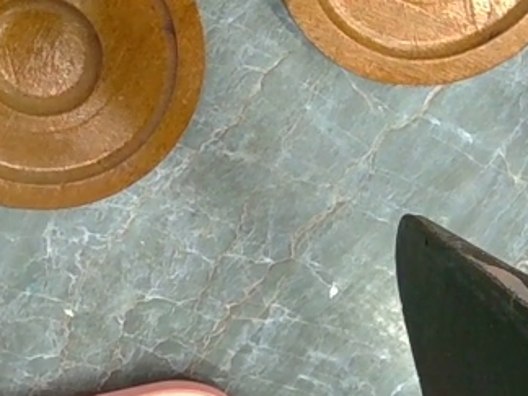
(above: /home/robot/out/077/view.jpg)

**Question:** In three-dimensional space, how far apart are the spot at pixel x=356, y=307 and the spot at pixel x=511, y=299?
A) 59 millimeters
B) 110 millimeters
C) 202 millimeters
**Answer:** C

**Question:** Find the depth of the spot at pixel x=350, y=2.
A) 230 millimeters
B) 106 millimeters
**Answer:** A

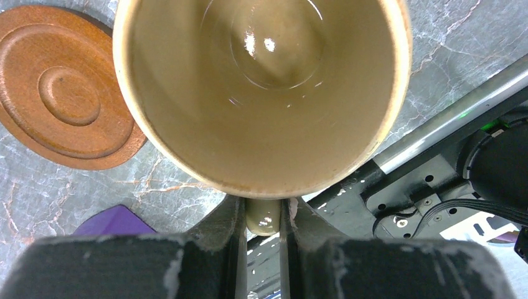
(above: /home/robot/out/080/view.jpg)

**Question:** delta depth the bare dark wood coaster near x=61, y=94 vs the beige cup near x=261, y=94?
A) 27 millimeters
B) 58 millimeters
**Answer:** A

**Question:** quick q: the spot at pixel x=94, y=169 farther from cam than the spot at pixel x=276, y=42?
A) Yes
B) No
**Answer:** A

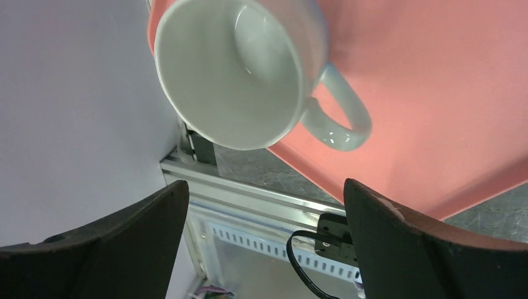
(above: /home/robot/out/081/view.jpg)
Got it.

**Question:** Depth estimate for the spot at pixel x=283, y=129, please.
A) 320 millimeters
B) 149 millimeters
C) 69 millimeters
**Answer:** B

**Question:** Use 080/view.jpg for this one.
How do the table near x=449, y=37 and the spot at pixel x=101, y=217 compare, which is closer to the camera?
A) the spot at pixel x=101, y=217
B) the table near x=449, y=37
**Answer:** B

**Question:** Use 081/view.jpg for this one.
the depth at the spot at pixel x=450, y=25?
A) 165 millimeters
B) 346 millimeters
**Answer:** A

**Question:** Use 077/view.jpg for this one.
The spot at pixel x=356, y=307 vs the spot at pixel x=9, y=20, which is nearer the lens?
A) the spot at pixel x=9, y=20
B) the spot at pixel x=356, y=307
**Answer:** A

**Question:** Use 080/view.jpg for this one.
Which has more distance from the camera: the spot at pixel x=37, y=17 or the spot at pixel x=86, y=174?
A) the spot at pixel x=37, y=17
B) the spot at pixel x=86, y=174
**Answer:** B

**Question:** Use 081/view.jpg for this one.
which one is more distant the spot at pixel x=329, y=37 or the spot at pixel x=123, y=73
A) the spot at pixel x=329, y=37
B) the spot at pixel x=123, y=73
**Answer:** B

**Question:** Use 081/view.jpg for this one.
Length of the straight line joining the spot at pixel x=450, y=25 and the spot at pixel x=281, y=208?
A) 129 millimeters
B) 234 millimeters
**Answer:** B

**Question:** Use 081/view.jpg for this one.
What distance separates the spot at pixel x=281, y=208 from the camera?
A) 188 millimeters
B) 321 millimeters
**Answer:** B

